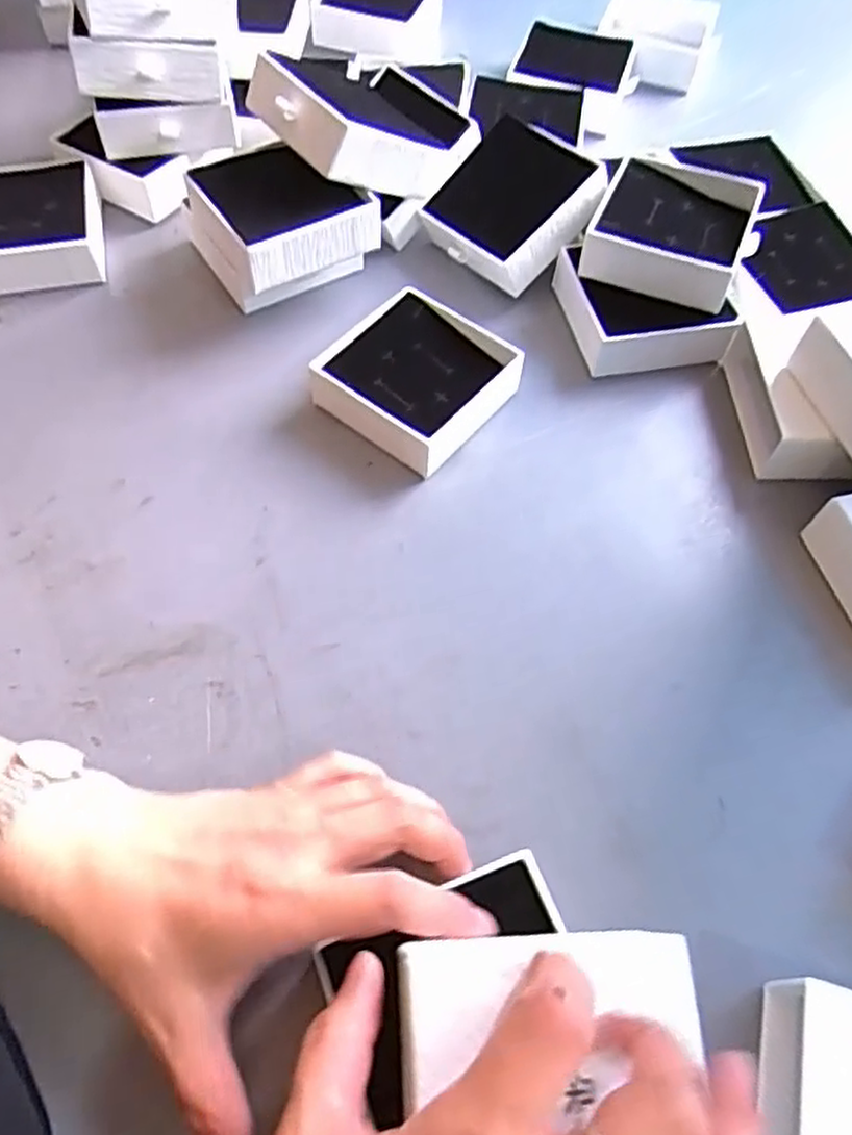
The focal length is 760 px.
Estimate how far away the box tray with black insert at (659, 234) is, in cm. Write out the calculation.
Endpoints: (594, 213), (742, 256)
Actual span ≈ 9.5 cm
Span in pixels = √((742 − 594)² + (256 − 213)²) = 154 px
Distance = focal length × actual span / span in pixels = 760 × 9.5 / 154 = 46.9 cm
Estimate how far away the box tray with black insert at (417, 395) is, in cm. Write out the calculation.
Endpoints: (350, 330), (486, 423)
Actual span ≈ 9.6 cm
Span in pixels = √((486 − 350)² + (423 − 330)²) = 165 px
Distance = focal length × actual span / span in pixels = 760 × 9.6 / 165 = 44.2 cm
